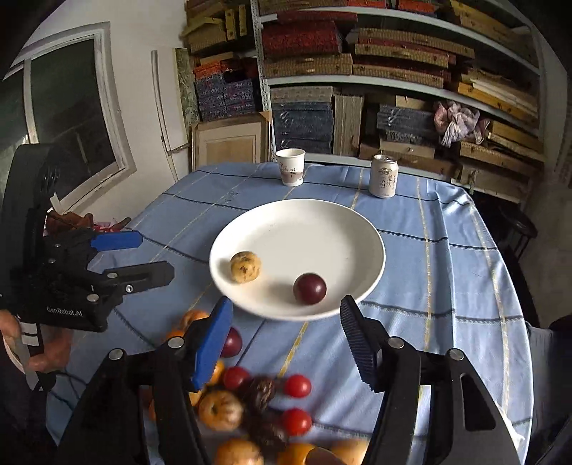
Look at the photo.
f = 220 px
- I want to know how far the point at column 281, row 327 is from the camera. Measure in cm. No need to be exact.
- 25 cm
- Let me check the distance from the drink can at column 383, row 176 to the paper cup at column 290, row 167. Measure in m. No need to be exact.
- 0.22 m
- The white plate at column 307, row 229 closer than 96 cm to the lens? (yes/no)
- Yes
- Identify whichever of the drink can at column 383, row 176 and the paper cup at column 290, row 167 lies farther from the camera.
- The paper cup
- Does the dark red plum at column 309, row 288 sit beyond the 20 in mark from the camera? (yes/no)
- No
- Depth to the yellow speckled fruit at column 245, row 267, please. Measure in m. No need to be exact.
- 0.27 m
